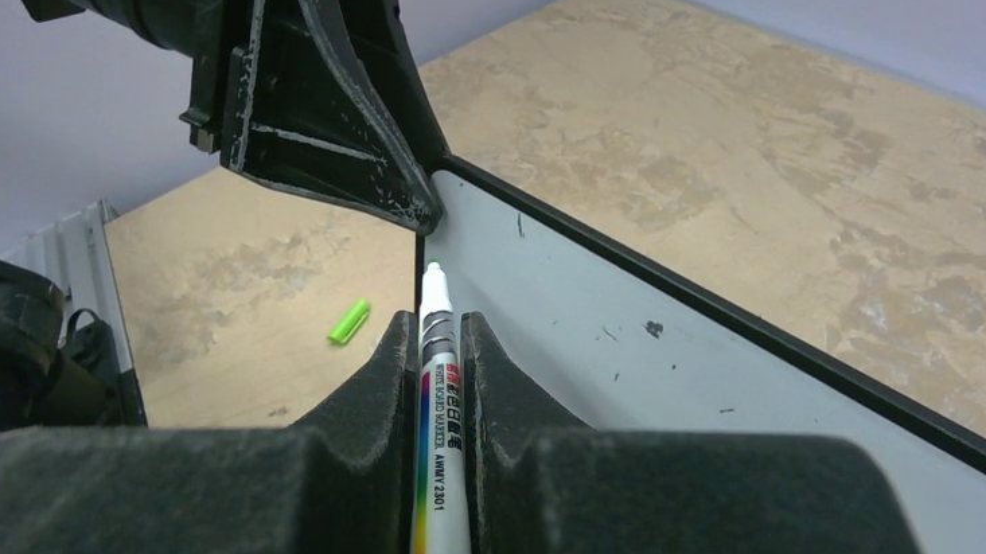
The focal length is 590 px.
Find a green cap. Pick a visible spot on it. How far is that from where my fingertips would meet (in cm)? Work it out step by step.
Where the fingertips would meet: pixel (440, 366), depth: about 14.8 cm
Green cap: pixel (351, 322), depth: about 45.7 cm
Forward = object depth - fingertip depth = 45.7 - 14.8 = 30.9 cm
Right of the fingertips: about -7.3 cm
Down from the fingertips: about 2.0 cm
Total distance = sqrt(forward^2 + right^2 + down^2) = sqrt(30.9^2 + (-7.3)^2 + 2.0^2) = 31.8 cm
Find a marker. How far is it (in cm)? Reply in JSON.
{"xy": [439, 550], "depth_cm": 8.1}
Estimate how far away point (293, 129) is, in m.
0.220
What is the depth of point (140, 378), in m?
0.472
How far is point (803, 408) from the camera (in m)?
0.154
